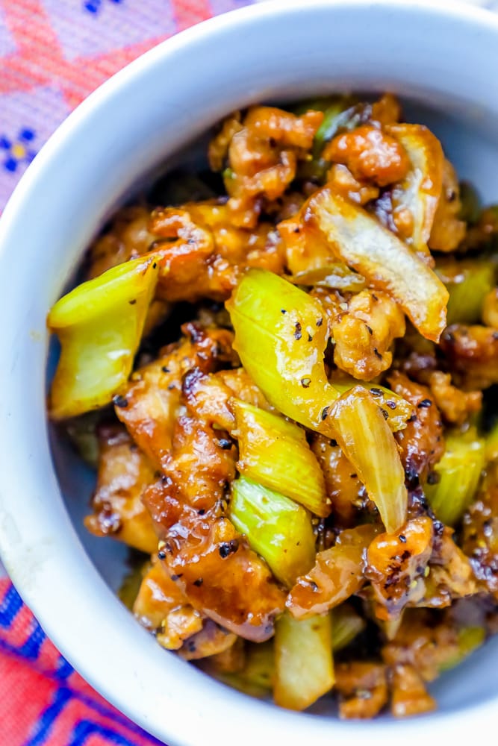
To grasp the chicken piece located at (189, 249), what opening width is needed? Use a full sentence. Width-wise, the chicken piece located at (189, 249) comes in at 2.0 cm.
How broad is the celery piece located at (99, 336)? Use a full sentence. Width-wise, the celery piece located at (99, 336) comes in at 1.9 cm.
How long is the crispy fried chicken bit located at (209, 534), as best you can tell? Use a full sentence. In real life, the crispy fried chicken bit located at (209, 534) is about 4.5 cm long.
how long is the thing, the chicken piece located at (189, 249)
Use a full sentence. From one end to the other, the chicken piece located at (189, 249) is roughly 3.9 cm.
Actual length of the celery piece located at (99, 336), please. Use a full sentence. Based on the photo, the length of the celery piece located at (99, 336) is estimated at 3.7 cm.
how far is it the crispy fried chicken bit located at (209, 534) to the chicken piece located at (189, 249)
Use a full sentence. Going straight from the crispy fried chicken bit located at (209, 534) to the chicken piece located at (189, 249) covers 5.8 cm.
